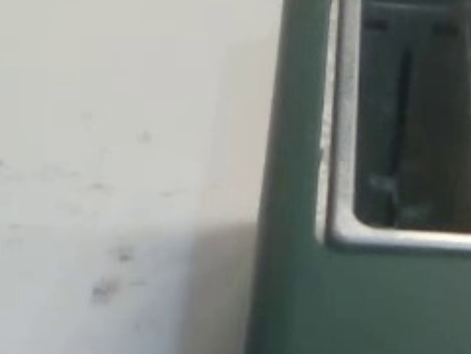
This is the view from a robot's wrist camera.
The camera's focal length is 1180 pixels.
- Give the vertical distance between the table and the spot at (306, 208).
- It's 159 millimetres up.
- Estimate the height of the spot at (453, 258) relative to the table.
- Its height is 160 millimetres.
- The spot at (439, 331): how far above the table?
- It's 159 millimetres up.
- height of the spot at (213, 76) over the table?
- Its height is 0 millimetres.
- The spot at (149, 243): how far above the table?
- Its height is 0 millimetres.
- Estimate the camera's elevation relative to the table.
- It's 347 millimetres up.
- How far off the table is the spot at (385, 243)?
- Its height is 160 millimetres.
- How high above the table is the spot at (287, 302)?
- It's 159 millimetres up.
